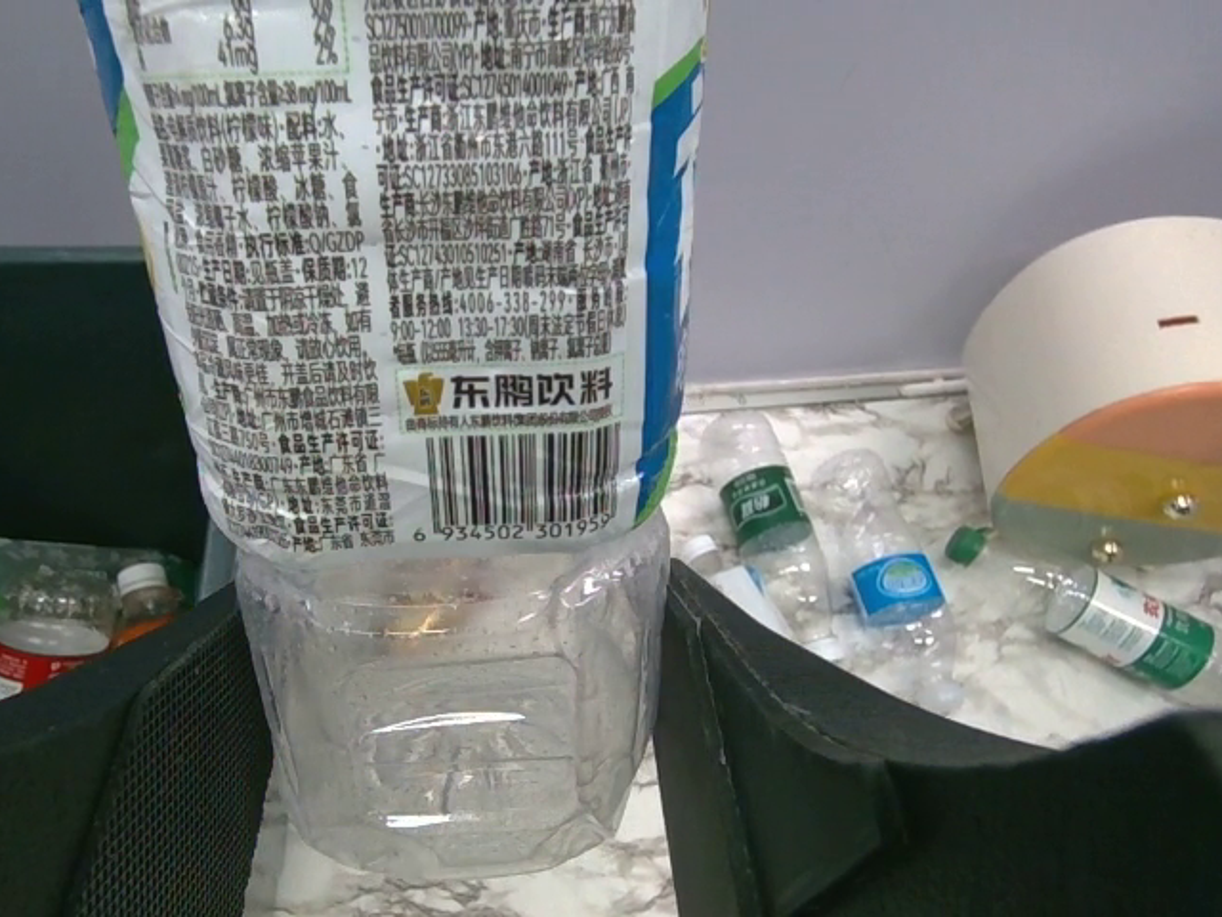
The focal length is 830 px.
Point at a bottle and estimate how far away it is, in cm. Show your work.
Pixel: (1135, 631)
Edges: (1086, 650), (1119, 582)
Size in the image = sqrt((1119 - 1086)**2 + (650 - 582)**2) = 76 px
Physical size ~ 6.1 cm
Distance = focal length * physical size / size in the image = 830 * 6.1 / 76 = 66.6 cm
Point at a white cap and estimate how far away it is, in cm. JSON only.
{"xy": [146, 574], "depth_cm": 54.8}
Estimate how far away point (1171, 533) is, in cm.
64.9
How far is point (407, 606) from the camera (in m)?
0.100
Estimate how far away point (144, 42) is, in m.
0.069
